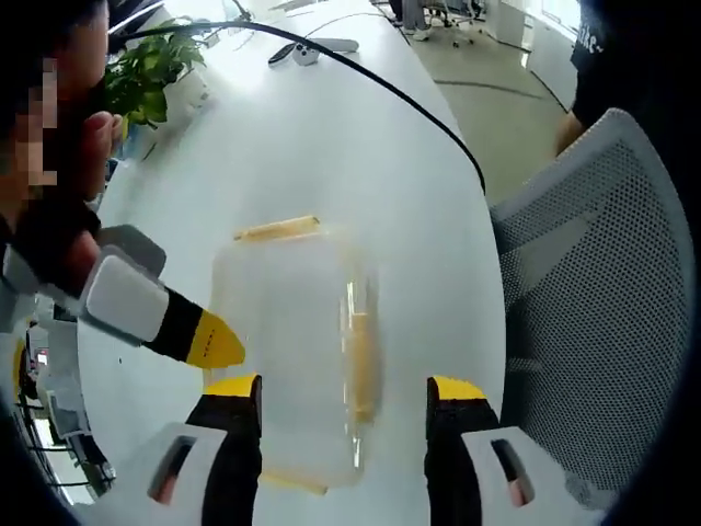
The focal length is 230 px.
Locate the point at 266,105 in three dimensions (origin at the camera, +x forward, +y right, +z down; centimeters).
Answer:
(30.7, -13.9, -28.5)

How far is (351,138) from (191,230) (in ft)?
0.810

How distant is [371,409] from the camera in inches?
6.80

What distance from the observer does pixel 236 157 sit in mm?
284

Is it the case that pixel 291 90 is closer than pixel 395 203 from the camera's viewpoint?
No

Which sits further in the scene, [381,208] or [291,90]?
[291,90]

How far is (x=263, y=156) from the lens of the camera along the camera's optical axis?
0.884 feet

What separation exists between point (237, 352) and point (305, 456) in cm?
15.6

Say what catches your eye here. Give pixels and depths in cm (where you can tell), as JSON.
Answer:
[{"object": "white worktop", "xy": [329, 143], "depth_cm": 24.9}, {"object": "clear food container", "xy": [294, 349]}]

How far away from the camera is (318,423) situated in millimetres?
178

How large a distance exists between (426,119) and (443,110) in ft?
0.117

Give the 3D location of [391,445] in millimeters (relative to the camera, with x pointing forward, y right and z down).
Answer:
(160, 39, 153)

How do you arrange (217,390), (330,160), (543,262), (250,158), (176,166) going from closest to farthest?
(217,390)
(543,262)
(330,160)
(250,158)
(176,166)

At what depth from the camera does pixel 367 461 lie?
0.159 m

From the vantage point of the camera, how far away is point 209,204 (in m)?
0.272

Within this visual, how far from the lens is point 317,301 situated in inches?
8.09

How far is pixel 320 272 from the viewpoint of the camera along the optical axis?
0.211m

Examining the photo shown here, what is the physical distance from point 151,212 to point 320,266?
39.0cm
